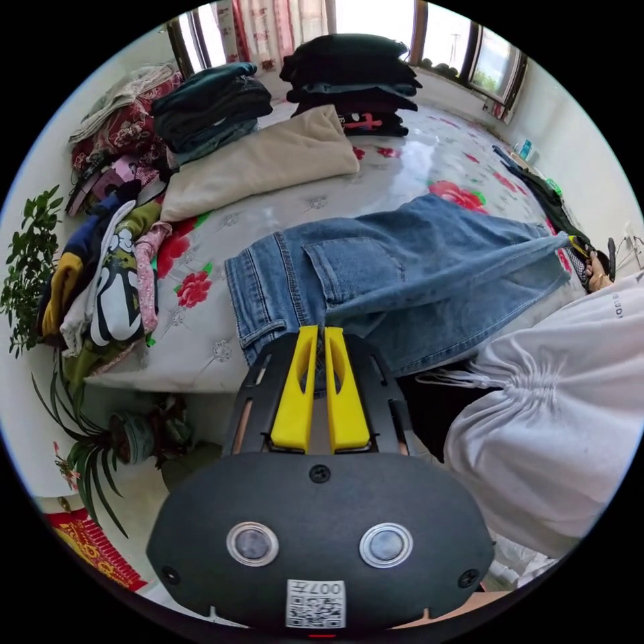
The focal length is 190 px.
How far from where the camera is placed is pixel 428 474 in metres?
0.044

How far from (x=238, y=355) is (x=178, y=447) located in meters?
1.183

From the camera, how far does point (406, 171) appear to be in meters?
0.395

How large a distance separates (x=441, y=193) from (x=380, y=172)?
0.173 m

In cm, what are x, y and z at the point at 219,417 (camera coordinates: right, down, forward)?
(-68.3, 57.7, 102.7)

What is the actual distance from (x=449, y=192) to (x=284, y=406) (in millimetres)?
623

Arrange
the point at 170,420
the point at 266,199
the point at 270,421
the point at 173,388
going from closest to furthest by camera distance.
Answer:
the point at 270,421, the point at 173,388, the point at 266,199, the point at 170,420

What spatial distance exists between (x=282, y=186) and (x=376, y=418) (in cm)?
48.2

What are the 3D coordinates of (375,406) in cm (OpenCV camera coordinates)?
(2.1, 3.3, 7.3)

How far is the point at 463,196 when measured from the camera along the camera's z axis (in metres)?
0.373

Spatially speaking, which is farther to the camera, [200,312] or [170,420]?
[170,420]

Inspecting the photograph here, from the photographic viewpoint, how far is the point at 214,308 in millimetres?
290

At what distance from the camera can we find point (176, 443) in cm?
81.0

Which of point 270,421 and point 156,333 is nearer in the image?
point 270,421

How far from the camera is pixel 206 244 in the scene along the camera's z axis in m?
0.332

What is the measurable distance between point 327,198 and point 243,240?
198 millimetres

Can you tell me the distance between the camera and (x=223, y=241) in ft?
1.090

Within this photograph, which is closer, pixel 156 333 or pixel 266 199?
pixel 156 333

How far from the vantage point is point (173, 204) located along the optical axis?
307mm

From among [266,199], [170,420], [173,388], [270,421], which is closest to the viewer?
[270,421]

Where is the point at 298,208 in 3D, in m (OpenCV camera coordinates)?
(-0.055, -0.248, 0.349)

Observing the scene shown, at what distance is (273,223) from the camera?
33.9 centimetres

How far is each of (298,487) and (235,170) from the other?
57.9cm
